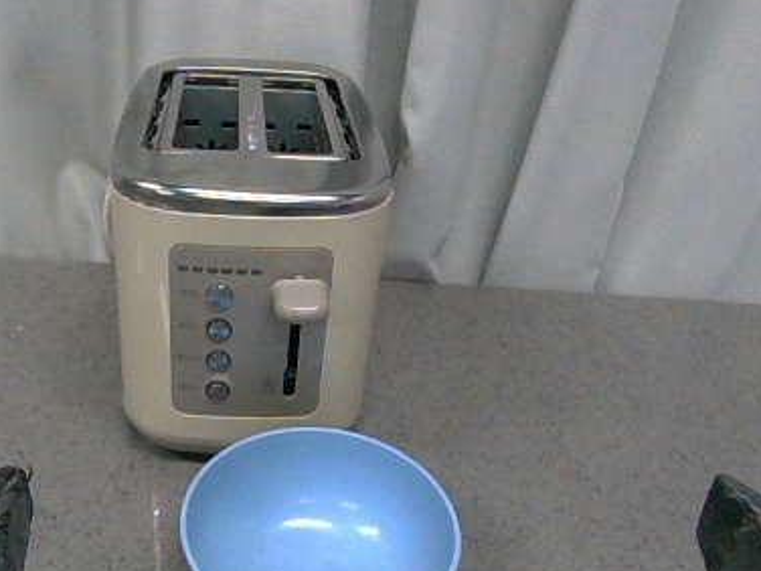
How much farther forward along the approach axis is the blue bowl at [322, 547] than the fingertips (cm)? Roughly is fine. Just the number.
25

